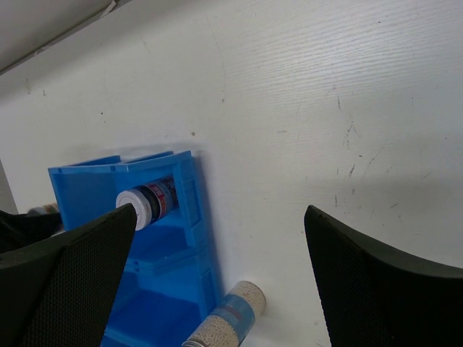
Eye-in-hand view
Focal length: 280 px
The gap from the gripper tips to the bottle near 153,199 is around two hundred eighty-nine millimetres.
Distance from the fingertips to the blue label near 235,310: three hundred six millimetres.
